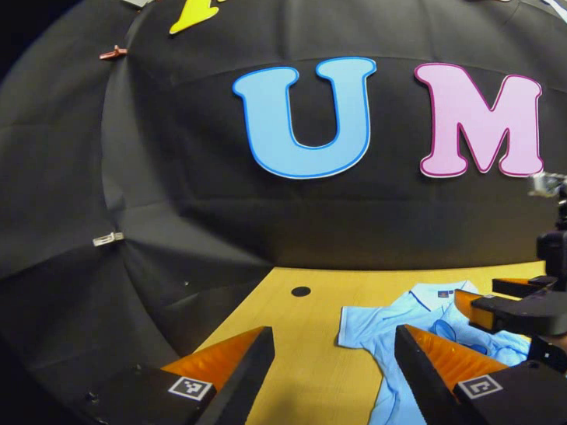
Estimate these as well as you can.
What's the camera's distance to the spot at column 509, row 318, in metres? Answer in a sentence. The z-distance from the camera to the spot at column 509, row 318 is 0.132 metres.
how far away is the spot at column 253, row 43 from the camera in this shot
(in metres) Answer in a sentence. The spot at column 253, row 43 sits 0.493 metres from the camera.
So how far away from us is the spot at column 400, row 103 in this picture, in metres? Answer in a sentence. The distance between the lens and the spot at column 400, row 103 is 0.450 metres.
Depth of the spot at column 357, row 300 from the viewer, in metres? Answer in a sentence. The depth at the spot at column 357, row 300 is 0.576 metres.
Between the spot at column 495, row 339 and the spot at column 190, row 181, what's closest to the camera? Answer in a sentence. Weighing the spot at column 495, row 339 against the spot at column 190, row 181 for camera distance, the nearer is the spot at column 495, row 339.
Does the spot at column 334, row 196 fall at a range of less than 0.3 metres from the camera? (yes/no) No.
